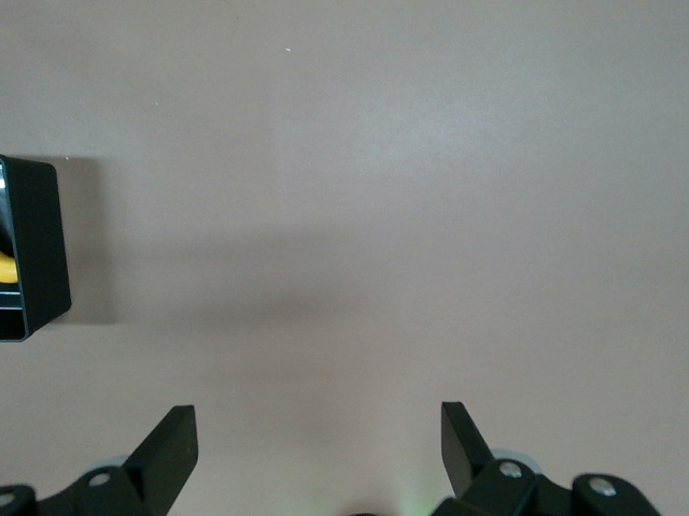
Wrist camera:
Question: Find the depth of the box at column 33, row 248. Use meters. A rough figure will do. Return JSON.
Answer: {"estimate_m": 0.54}

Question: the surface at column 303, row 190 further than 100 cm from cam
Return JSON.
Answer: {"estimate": false}

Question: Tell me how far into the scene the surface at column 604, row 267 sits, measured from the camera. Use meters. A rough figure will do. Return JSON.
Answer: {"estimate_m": 0.61}

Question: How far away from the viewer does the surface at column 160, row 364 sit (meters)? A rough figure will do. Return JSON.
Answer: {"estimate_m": 0.66}

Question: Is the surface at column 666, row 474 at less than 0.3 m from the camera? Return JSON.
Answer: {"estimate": false}

